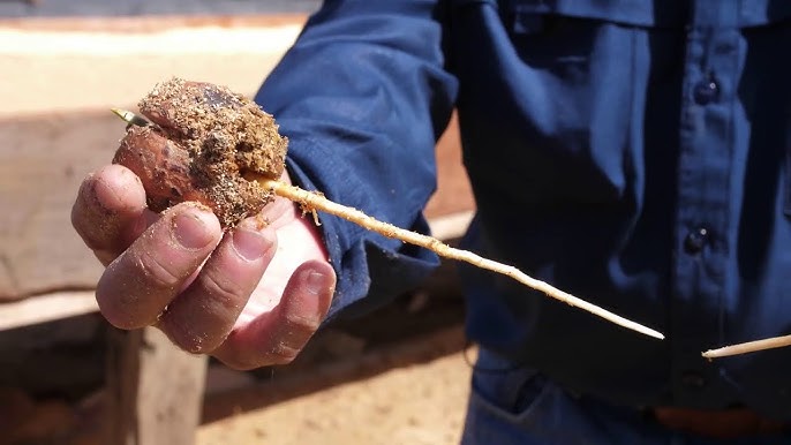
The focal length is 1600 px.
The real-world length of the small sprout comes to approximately 190 millimeters.
